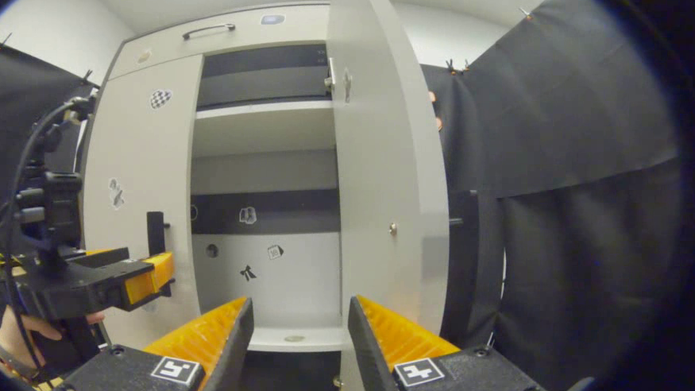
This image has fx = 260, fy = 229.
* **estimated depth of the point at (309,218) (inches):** 26.0
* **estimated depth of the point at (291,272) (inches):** 25.4
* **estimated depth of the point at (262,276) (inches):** 24.9
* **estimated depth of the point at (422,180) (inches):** 4.2
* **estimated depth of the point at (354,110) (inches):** 9.1
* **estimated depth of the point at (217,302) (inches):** 23.7
